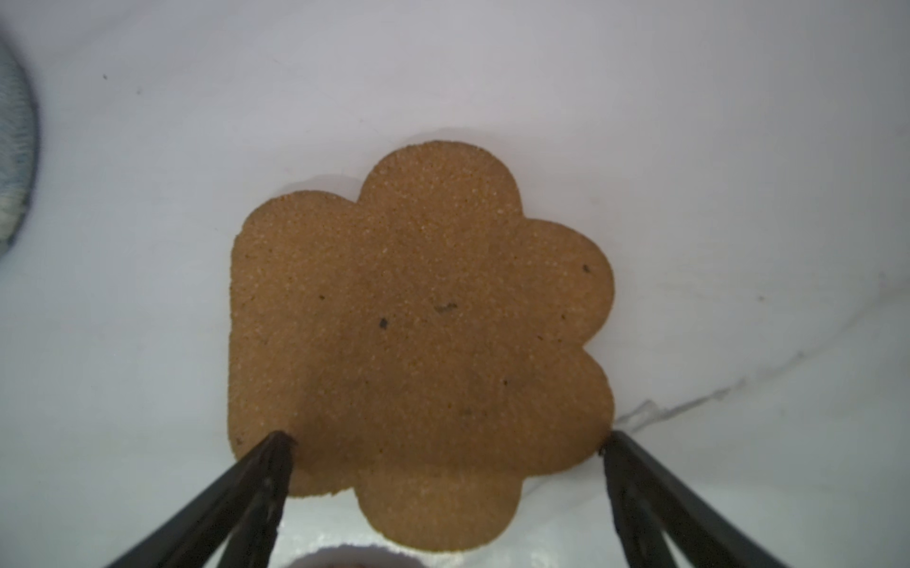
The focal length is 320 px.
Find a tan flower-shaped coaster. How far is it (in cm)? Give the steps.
Pixel: (418, 320)
Opposite edges: (229, 345), (583, 347)
Apparent size = sqrt((583 - 229)^2 + (347 - 345)^2) = 354 px
Physical size: about 11.1 cm
Depth = focal length * physical size / apparent size = 320 * 11.1 / 354 = 10.0 cm
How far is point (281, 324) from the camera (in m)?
0.099
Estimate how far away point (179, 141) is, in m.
0.106
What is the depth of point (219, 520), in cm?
6.7
